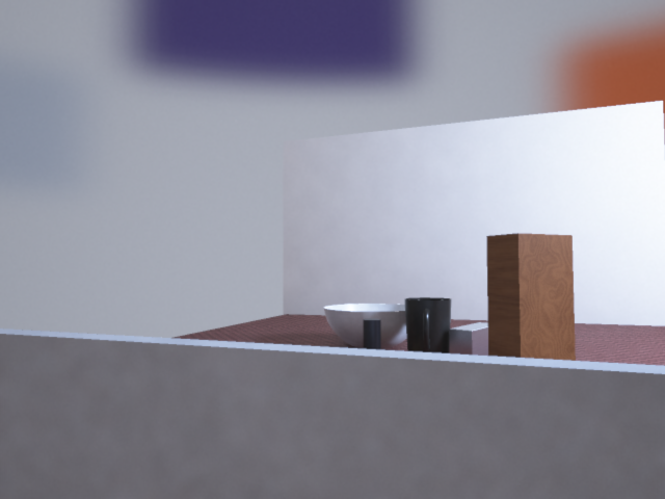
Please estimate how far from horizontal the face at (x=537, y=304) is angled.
90°
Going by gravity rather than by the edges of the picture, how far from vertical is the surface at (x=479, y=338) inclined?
0°
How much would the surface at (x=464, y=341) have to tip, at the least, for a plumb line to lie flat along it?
0°
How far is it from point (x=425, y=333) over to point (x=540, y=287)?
247 millimetres
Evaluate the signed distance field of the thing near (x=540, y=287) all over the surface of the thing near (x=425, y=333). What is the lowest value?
182 millimetres
